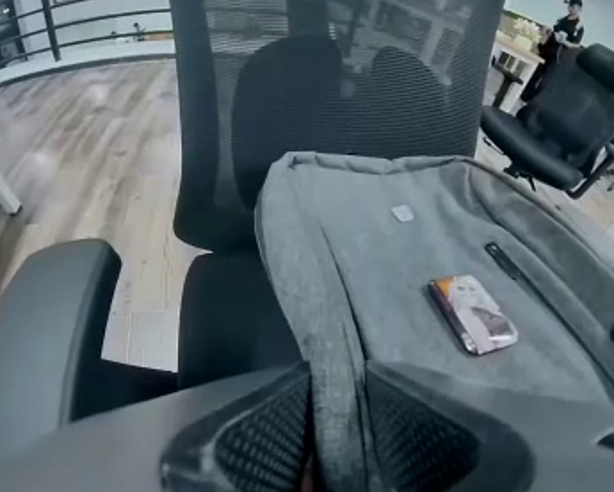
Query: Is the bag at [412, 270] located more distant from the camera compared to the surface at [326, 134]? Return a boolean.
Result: False
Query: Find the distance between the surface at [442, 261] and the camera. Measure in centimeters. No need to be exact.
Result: The depth of the surface at [442, 261] is 20 centimeters.
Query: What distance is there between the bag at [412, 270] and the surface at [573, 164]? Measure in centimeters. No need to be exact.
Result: Measured in 3D, the distance from the bag at [412, 270] to the surface at [573, 164] is 143 centimeters.
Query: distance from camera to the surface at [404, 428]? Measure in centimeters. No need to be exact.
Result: Looking through the camera, the surface at [404, 428] is about 8 centimeters away.
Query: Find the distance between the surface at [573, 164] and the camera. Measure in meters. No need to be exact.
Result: The camera is separated from the surface at [573, 164] by 0.88 meters.
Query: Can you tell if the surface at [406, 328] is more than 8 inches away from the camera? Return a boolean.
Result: False
